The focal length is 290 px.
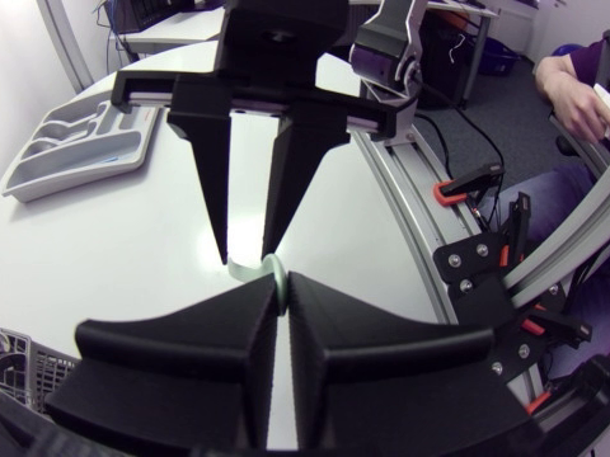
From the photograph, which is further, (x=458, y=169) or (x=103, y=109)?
(x=458, y=169)

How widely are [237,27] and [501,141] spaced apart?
188.2 centimetres

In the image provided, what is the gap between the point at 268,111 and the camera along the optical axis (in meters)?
0.143

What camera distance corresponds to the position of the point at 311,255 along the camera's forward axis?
321 mm

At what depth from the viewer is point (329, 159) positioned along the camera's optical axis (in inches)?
15.79

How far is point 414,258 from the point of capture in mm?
311

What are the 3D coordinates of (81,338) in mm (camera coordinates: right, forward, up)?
(-37, 35, -19)

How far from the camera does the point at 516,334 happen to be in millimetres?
204

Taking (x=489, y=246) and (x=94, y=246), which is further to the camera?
(x=94, y=246)

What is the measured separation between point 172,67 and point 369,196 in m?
0.620

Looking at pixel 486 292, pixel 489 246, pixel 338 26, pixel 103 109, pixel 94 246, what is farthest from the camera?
pixel 103 109

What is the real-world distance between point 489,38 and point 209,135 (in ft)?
10.027

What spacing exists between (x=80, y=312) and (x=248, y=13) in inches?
15.09

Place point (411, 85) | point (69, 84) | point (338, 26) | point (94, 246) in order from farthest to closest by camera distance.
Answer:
point (69, 84) → point (94, 246) → point (411, 85) → point (338, 26)

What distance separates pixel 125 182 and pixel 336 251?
0.343 meters

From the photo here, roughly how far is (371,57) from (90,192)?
0.473m

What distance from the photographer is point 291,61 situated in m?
0.122

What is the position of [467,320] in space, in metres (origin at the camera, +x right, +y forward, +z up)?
(0.147, 0.222, -0.085)

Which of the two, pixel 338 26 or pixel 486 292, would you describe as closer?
pixel 338 26

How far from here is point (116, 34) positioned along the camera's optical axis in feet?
2.898

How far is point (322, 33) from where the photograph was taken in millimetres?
89

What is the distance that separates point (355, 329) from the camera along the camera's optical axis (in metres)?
0.053

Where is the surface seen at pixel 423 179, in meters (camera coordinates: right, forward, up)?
(0.146, 0.328, 0.057)
